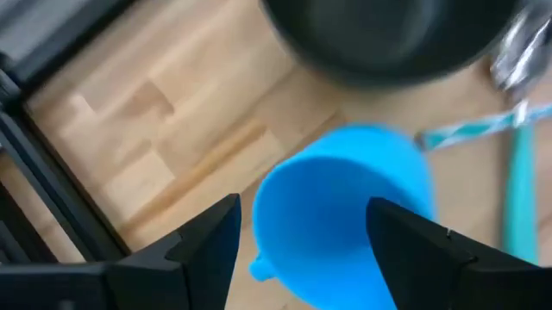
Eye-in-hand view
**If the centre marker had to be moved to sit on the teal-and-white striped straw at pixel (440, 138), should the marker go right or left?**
right

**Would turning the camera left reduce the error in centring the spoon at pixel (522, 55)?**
no

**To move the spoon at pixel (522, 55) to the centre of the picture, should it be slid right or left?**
left

